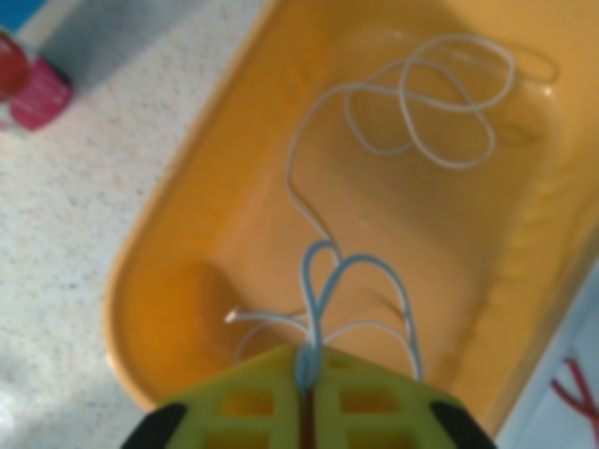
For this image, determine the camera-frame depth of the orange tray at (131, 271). Around 16.9 centimetres
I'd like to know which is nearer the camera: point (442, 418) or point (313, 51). Point (442, 418)
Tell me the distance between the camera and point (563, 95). Around 18.1 centimetres
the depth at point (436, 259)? Around 19.2 centimetres
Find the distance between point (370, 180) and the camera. Around 20.7 centimetres
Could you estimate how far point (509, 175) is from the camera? Around 18.9 centimetres
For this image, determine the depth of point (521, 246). Around 17.4 centimetres
